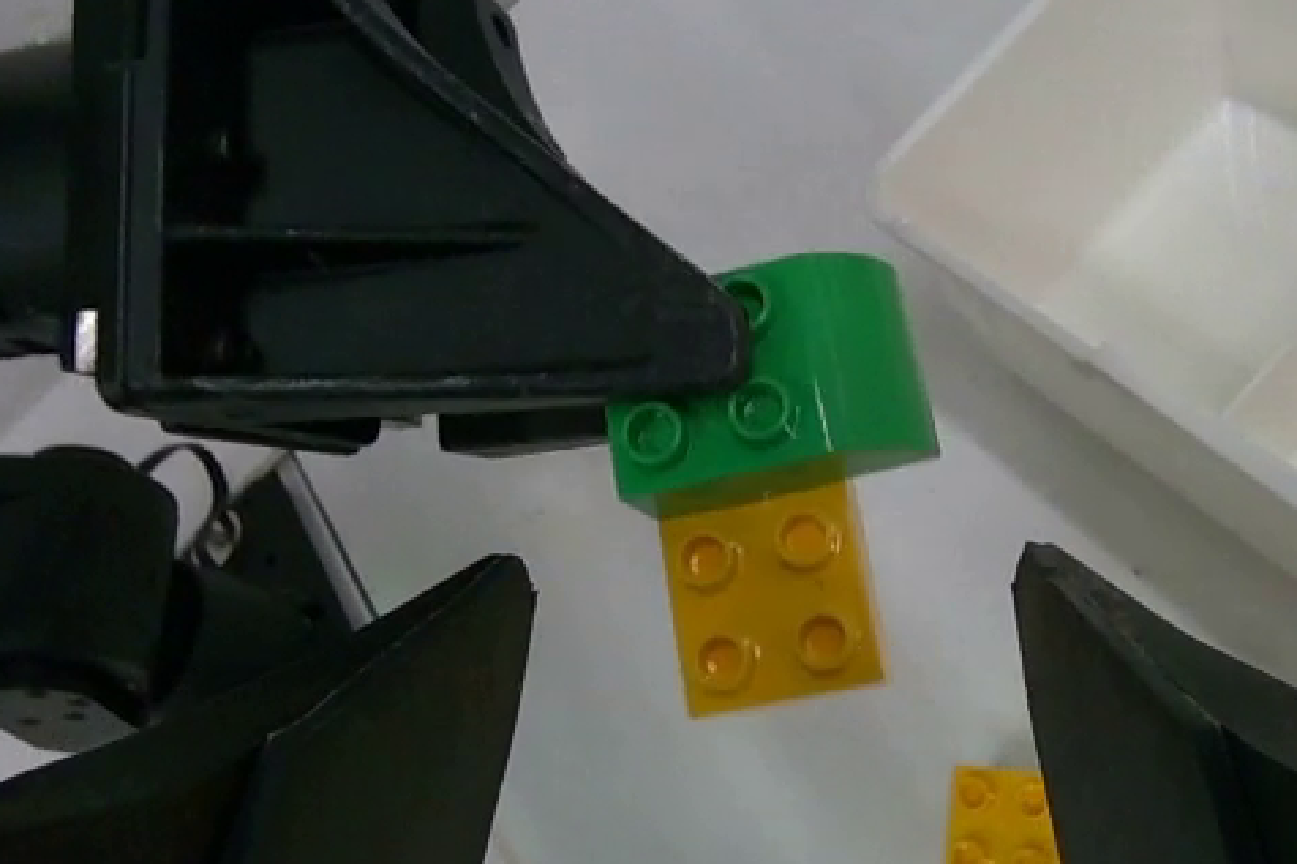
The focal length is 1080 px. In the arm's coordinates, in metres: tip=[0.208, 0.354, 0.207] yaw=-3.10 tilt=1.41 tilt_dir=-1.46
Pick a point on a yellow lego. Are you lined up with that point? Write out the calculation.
Yellow lego: pixel (769, 598)
Spot straight below the gripper: (819, 613)
Offset right in the image ≈ -0.007 m
Offset up in the image ≈ 0.003 m
Image right, in the arm's axes = (cos(yaw), sin(yaw)) = (cos(-3.10), sin(-3.10)) = (-0.999, -0.042)
Image up, in the arm's axes = (-sin(yaw), cos(yaw)) = (0.042, -0.999)
Move = offset right × image right + offset up × image up = -0.007 × (-0.999, -0.042) + 0.003 × (0.042, -0.999) = (0.007, -0.003) m
Goal = tip + move = (0.208, 0.354) + (0.007, -0.003) = (0.215, 0.351) m
Length of the move = √(0.007² + (-0.003)²) = 0.008 m
Lined up (within 0.02 m)? 0.008 < 0.02, so yes
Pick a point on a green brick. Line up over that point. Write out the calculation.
Green brick: pixel (832, 402)
Spot straight below the gripper: (819, 613)
Offset right in the image ≈ 0.011 m
Offset up in the image ≈ 0.023 m
Image right, in the arm's axes = (cos(yaw), sin(yaw)) = (cos(-3.10), sin(-3.10)) = (-0.999, -0.042)
Image up, in the arm's axes = (-sin(yaw), cos(yaw)) = (0.042, -0.999)
Move = offset right × image right + offset up × image up = 0.011 × (-0.999, -0.042) + 0.023 × (0.042, -0.999) = (-0.010, -0.023) m
Goal = tip + move = (0.208, 0.354) + (-0.010, -0.023) = (0.198, 0.331) m
Length of the move = √((-0.010)² + (-0.023)²) = 0.025 m
Lined up to begin with (within 0.02 m)? 0.025 ≥ 0.02, so no
